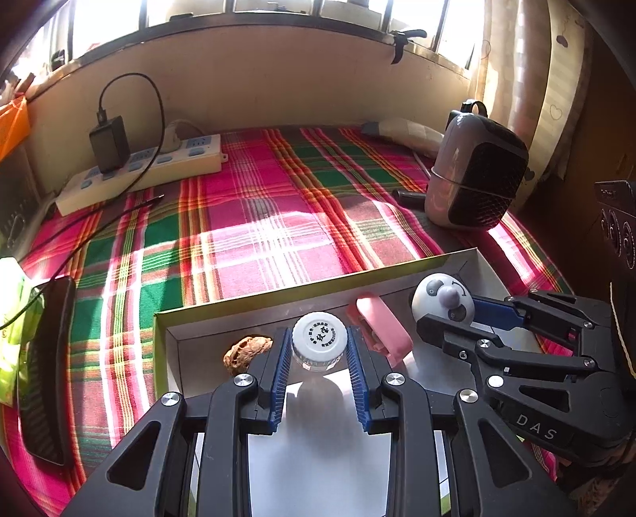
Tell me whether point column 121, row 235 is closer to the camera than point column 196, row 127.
yep
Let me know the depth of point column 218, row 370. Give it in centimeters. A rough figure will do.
13 centimetres
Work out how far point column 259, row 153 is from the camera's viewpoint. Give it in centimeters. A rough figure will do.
30 centimetres
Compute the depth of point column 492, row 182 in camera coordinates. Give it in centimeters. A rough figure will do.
19 centimetres
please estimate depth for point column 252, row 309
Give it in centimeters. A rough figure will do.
14 centimetres
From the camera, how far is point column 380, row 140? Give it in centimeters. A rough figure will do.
39 centimetres
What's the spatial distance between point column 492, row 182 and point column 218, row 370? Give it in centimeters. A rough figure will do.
28 centimetres
